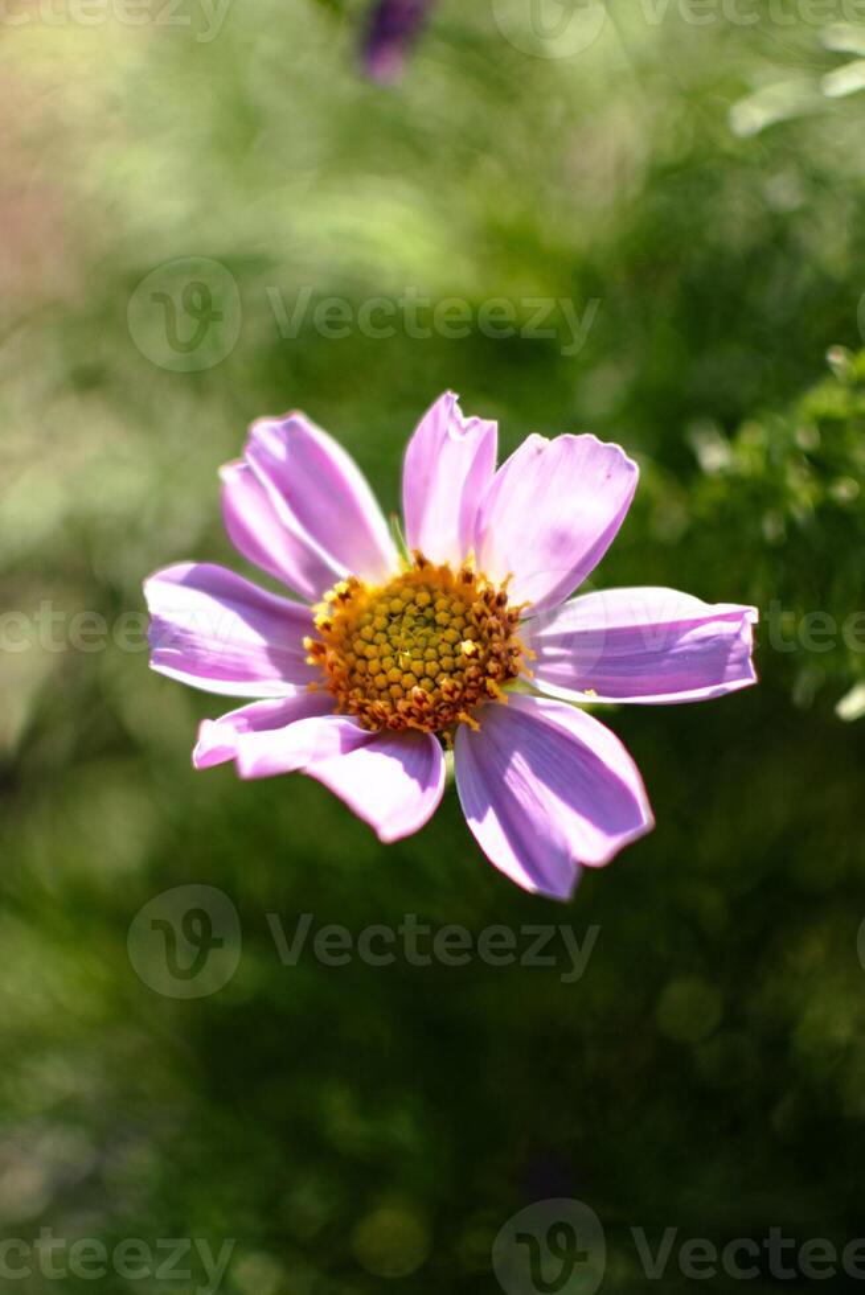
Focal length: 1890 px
the pink petal near <642, 646> max extent: 21 millimetres
the flower near <442, 636> length estimate: 61 millimetres
the flower near <442, 636> z distance from camera: 193 millimetres
direct distance the flower disc florets near <418, 648>–the flower near <442, 636>: 3 millimetres
width of the pink petal near <642, 646>: 11 millimetres
